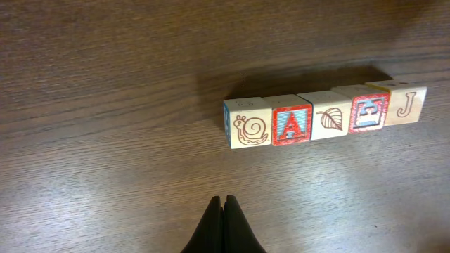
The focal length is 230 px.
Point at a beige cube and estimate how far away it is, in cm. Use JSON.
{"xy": [332, 105], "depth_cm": 16.5}
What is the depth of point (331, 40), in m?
0.178
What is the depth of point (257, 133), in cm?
16.5
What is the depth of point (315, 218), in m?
0.248
